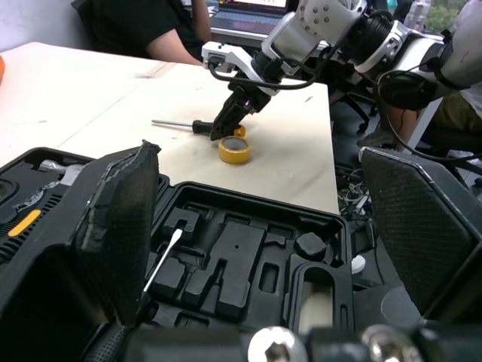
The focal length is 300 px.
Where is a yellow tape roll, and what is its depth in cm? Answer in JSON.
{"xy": [235, 148], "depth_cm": 41.9}
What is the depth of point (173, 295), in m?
0.232
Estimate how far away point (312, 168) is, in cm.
43.0
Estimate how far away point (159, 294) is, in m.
0.235
